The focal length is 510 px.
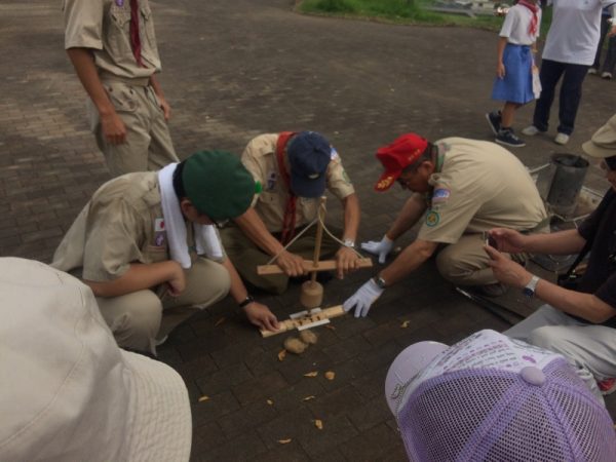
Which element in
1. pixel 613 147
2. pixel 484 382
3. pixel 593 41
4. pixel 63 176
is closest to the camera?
pixel 484 382

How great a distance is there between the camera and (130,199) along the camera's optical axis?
8.10 feet

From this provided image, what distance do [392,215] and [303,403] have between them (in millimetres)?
2318

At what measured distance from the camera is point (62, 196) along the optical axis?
4.56 meters

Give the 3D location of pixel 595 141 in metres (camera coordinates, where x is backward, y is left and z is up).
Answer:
(-2.45, -1.39, 0.43)

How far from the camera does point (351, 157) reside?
5.71 metres

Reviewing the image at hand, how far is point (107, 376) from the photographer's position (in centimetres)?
101

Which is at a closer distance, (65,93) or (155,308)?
(155,308)

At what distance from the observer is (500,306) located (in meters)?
3.56

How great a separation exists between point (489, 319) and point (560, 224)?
5.30 feet

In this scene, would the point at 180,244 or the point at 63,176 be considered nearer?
the point at 180,244

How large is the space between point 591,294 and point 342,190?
1.66 metres

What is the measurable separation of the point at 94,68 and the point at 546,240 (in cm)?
292

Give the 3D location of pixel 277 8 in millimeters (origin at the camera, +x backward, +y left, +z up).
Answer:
(-14570, 867, 6360)

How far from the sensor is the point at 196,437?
8.35ft

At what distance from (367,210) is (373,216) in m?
0.10

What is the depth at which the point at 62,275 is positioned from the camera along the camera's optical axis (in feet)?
3.67

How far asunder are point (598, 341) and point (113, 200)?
243 centimetres

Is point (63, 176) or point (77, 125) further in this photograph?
point (77, 125)

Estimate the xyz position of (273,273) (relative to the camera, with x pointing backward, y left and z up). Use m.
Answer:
(-3.19, 0.22, -0.27)

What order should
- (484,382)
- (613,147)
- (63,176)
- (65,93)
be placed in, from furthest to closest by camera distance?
(65,93), (63,176), (613,147), (484,382)

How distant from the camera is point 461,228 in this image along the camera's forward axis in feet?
10.6

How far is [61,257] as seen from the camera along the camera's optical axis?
2.65 metres
